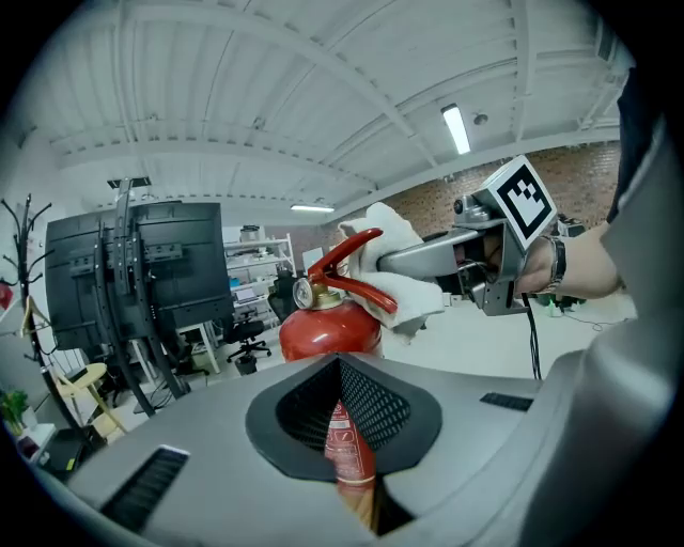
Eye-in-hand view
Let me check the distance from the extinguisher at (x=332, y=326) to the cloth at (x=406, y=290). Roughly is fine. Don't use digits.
eight centimetres
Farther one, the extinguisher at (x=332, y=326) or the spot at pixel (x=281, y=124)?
the spot at pixel (x=281, y=124)
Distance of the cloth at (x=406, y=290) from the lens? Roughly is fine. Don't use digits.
fifteen centimetres
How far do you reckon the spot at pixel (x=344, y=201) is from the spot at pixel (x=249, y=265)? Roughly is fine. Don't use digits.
two hundred ninety-seven centimetres
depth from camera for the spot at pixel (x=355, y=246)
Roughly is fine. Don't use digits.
fourteen centimetres
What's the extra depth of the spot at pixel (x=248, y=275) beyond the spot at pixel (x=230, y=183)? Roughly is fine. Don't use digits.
one hundred forty-four centimetres
